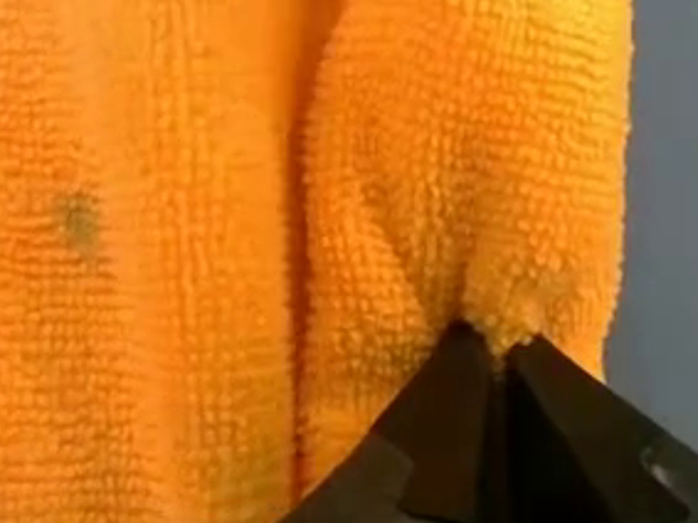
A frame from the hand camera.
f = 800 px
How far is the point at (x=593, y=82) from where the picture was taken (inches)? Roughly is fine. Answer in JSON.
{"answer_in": 4}
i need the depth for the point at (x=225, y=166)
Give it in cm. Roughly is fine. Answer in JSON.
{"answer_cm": 11}
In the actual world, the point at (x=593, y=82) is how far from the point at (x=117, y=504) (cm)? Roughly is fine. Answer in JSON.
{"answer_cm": 8}
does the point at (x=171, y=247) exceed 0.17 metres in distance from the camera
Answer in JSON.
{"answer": false}
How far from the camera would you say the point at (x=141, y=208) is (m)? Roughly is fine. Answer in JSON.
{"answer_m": 0.11}
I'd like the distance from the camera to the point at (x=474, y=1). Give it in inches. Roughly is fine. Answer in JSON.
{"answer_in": 4}
